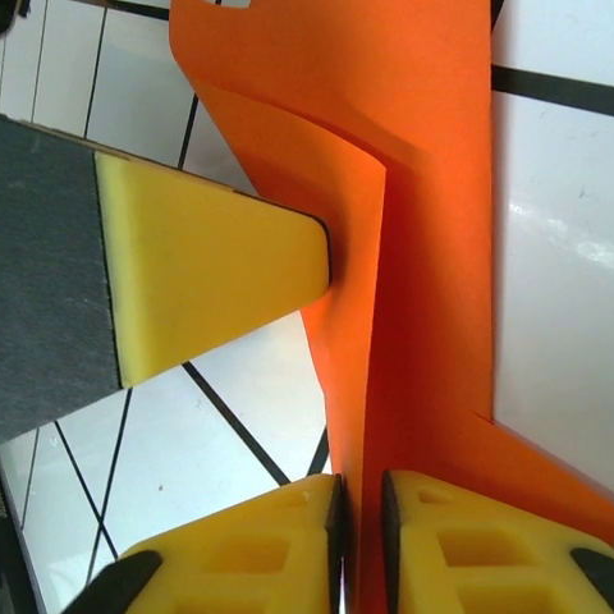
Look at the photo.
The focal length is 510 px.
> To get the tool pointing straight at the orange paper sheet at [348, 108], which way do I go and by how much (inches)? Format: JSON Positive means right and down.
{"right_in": -0.1, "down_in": -2.5}
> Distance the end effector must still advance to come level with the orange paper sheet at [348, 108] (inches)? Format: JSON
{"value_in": 1.8}
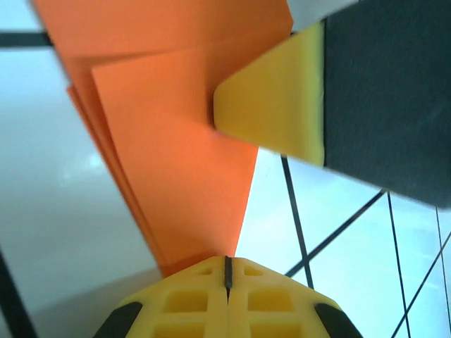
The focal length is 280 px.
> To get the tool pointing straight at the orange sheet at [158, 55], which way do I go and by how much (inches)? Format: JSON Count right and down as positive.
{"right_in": -0.8, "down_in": -2.6}
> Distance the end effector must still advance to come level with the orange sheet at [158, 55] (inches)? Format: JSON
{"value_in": 0.8}
